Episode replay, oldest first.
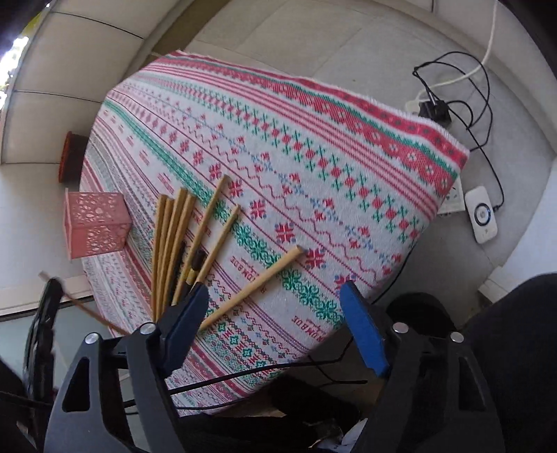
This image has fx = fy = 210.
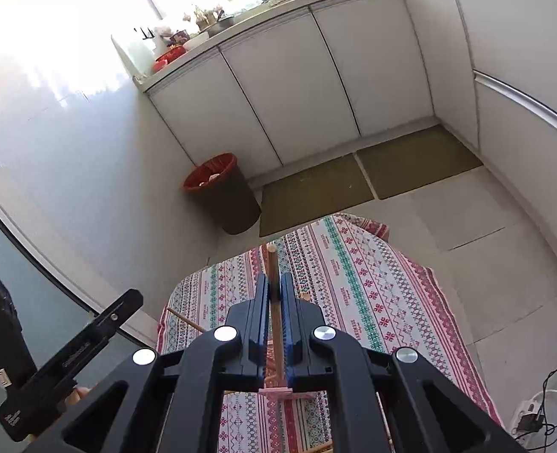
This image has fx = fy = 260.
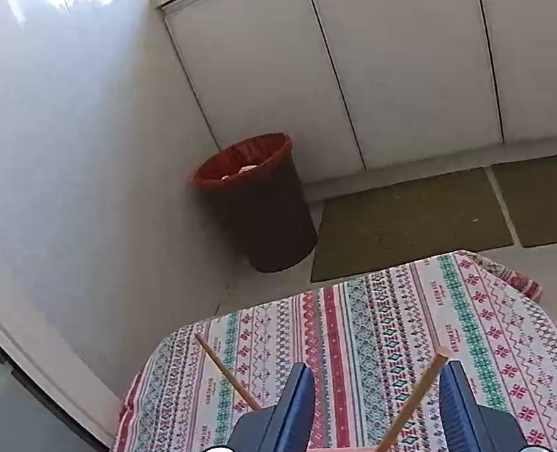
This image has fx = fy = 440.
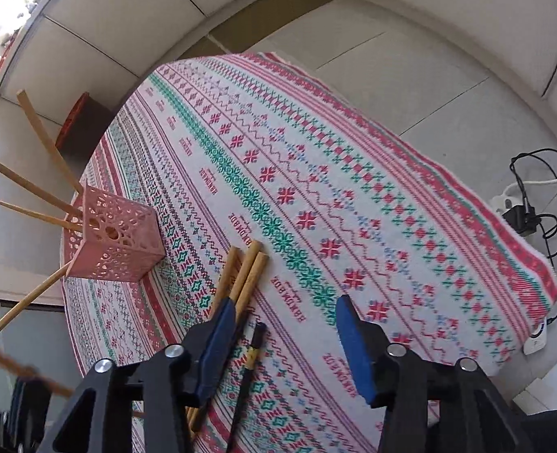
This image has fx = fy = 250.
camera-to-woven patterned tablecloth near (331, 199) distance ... 18.7 centimeters
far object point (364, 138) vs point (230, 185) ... Point (230, 185)
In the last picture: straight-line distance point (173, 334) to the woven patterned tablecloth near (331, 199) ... 20.4 centimeters
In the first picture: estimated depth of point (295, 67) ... 39.5 centimeters
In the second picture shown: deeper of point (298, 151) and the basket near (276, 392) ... Point (298, 151)
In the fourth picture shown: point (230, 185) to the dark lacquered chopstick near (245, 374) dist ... 17.0 centimeters
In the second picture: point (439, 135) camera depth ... 103.4 centimeters
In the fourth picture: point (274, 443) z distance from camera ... 15.6 centimeters
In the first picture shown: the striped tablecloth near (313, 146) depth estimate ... 13.9 centimeters
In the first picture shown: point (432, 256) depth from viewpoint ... 31.6 centimeters
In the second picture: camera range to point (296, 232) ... 60.4 centimeters
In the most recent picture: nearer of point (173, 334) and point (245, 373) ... Point (245, 373)
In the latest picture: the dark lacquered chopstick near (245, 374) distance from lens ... 17.9 centimeters
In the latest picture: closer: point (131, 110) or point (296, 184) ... Point (296, 184)
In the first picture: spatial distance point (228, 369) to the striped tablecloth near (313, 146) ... 23.4 centimeters
